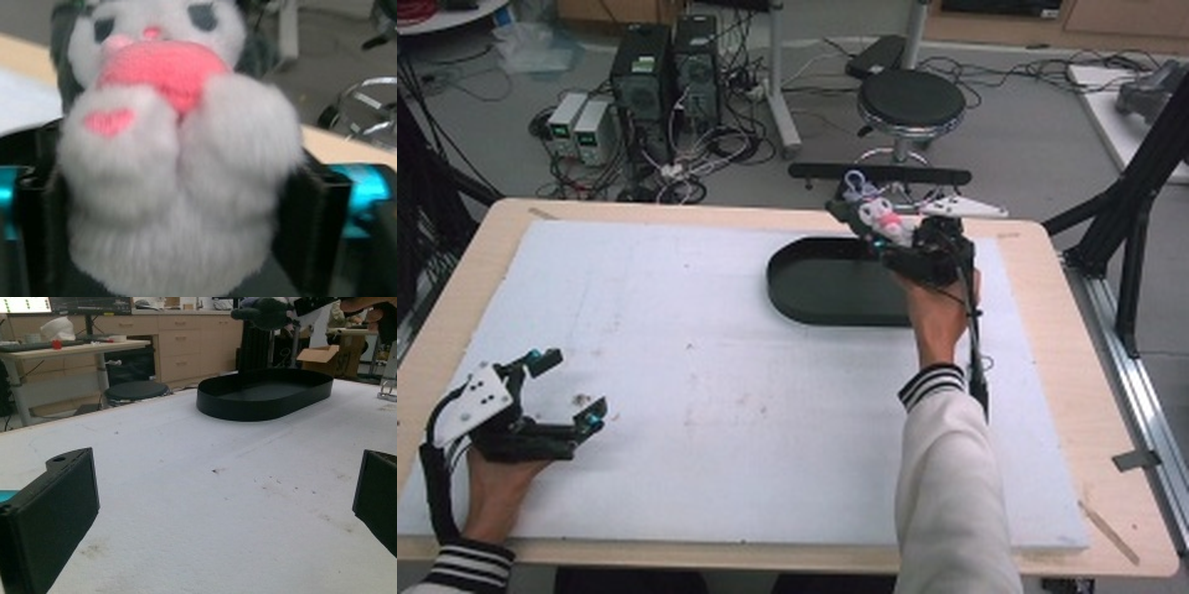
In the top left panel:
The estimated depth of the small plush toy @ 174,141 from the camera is 82 mm.
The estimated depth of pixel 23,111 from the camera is 320 mm.
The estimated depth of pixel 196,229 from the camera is 82 mm.
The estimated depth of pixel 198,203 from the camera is 83 mm.
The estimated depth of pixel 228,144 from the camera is 82 mm.
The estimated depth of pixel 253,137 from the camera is 83 mm.
